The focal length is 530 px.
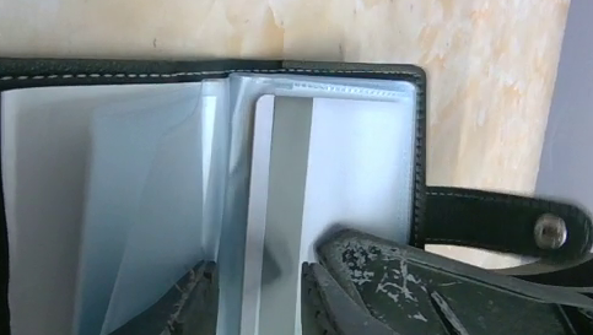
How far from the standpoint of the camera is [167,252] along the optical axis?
5.10 inches

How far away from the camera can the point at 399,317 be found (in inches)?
6.06

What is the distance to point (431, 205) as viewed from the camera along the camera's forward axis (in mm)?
183

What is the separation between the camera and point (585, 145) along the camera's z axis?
55.0 centimetres

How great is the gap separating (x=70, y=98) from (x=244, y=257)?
6.3 cm

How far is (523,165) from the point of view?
18.50 inches

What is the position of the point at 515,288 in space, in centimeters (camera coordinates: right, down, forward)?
(6.5, 3.6, 16.1)

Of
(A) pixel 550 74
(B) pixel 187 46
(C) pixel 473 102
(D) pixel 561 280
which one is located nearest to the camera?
(B) pixel 187 46

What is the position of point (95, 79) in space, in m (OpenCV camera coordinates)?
(-0.042, -0.018, 0.109)

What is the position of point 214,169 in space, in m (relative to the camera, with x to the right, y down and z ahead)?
(-0.022, 0.001, 0.140)

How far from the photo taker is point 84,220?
0.367 ft

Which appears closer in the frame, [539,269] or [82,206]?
[82,206]

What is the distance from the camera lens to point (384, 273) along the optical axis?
15.5cm

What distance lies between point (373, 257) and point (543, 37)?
13.90 inches

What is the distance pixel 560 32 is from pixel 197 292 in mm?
468

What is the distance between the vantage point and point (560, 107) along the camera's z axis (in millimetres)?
532

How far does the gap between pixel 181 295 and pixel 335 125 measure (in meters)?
0.069

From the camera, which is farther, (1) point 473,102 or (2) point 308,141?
(1) point 473,102

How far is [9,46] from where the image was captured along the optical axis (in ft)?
0.315

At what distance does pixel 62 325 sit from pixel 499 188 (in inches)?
14.61

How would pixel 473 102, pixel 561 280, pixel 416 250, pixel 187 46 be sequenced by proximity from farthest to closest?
pixel 473 102, pixel 561 280, pixel 416 250, pixel 187 46

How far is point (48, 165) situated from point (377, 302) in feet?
0.319
